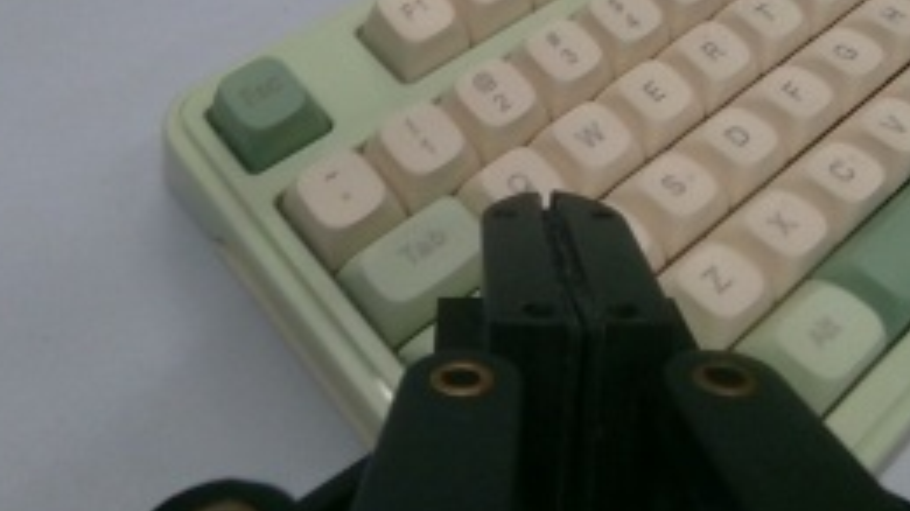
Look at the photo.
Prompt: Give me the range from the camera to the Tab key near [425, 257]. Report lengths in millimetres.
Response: Roughly 137 mm.

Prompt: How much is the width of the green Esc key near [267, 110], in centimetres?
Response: Roughly 2.0 cm.

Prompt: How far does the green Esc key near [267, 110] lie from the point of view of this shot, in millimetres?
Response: Roughly 148 mm.

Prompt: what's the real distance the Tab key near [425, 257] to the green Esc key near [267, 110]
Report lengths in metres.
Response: Roughly 0.043 m.

